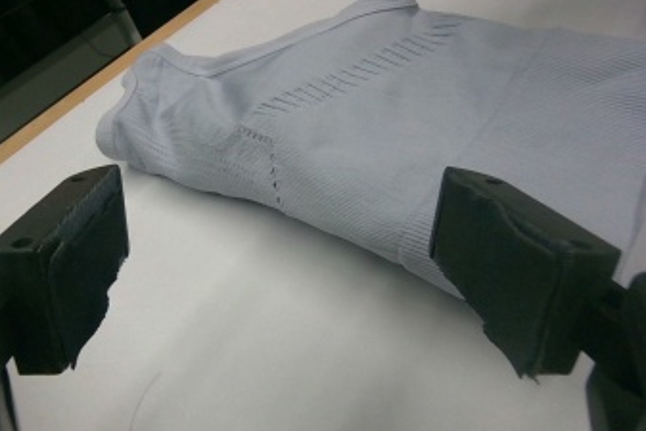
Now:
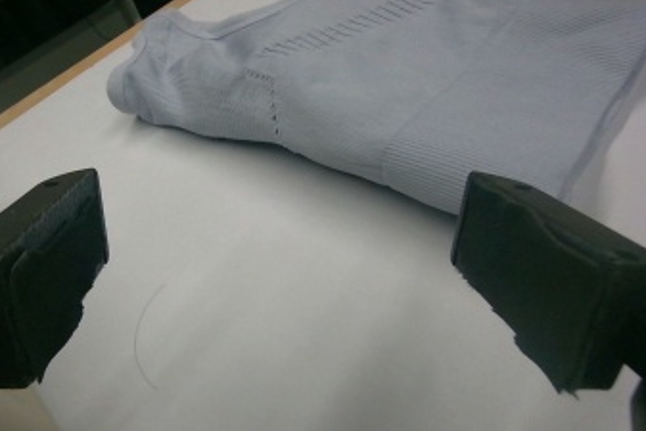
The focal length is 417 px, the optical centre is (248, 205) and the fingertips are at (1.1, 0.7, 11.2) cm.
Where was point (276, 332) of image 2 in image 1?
out of view
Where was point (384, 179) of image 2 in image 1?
[398, 260]
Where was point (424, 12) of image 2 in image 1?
[435, 54]
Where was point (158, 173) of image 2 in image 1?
[151, 232]
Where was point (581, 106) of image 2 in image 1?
[621, 169]
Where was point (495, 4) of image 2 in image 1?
[513, 46]
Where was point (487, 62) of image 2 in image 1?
[509, 116]
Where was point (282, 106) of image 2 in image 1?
[283, 173]
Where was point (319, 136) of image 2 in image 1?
[325, 212]
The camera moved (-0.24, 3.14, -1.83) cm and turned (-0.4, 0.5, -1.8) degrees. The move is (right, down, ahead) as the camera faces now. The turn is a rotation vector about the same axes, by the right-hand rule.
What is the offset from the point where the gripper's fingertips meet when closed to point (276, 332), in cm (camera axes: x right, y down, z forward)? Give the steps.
In image 1: out of view, so can't triangulate
Depth by eye ≈ 15.7 cm
Right of the camera = (x - centre x) · depth / focal length = (276 - 248) · 15.7 / 417 = 1.1 cm
Down from the camera = (y - centre y) · depth / focal length = (332 - 205) · 15.7 / 417 = 4.8 cm
From the fingertips = (right, down, depth) - fingertips = (1.1, 4.8, 15.7) - (1.1, 0.7, 11.2) = (0.0, 4.1, 4.5) cm
If I closed now, would that point be between the fingertips? no
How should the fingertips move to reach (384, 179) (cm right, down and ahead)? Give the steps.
In image 1: (398, 260)
Lens distortion: small
With the camera's turn undone = (398, 260) rotated by (0.4, -0.5, 1.8) degrees = (392, 261)
Disparity in y = 261 - 179 = 82 px
Pixels from centre = 261 - 205 = 56 px
Depth = (focal length · move down - pixels from centre · move ahead) / disparity = (417 · 3.14 - 56 · (-1.83)) / 82 = (1309.38 - (-102.48)) / 82 = 1411.86 / 82 = 17.2 cm
Right of the camera = (x - centre x) · depth / focal length = (384 - 248) · 17.2 / 417 = 5.6 cm
Down from the camera = (y - centre y) · depth / focal length = (179 - 205) · 17.2 / 417 = -1.1 cm
From the fingertips = (right, down, depth) - fingertips = (5.6, -1.1, 17.2) - (1.1, 0.7, 11.2) = (4.5, -1.8, 6.0) cm
If I closed now, would that point be between the fingertips? no
